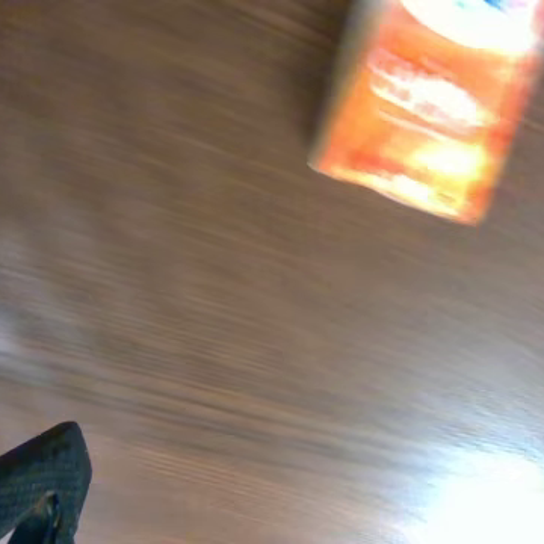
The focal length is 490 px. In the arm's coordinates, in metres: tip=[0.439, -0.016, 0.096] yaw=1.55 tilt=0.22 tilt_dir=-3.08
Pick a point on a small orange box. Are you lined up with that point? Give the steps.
Small orange box: pixel (440, 58)
Spot straight below the gripper: (334, 297)
Offset right in the image ≈ 0.030 m
Offset up in the image ≈ 0.083 m
Image right, in the arm's axes = (cos(yaw), sin(yaw)) = (cos(1.55), sin(1.55)) = (0.021, 1.000)
Image up, in the arm's axes = (-sin(yaw), cos(yaw)) = (-1.000, 0.021)
Move = offset right × image right + offset up × image up = 0.030 × (0.021, 1.000) + 0.083 × (-1.000, 0.021) = (-0.082, 0.032) m
Target = tip + move = (0.439, -0.016) + (-0.082, 0.032) = (0.357, 0.016) m
Length of the move = √((-0.082)² + 0.032²) = 0.088 m
Lined up (within 0.02 m)? 0.088 ≥ 0.02, so no
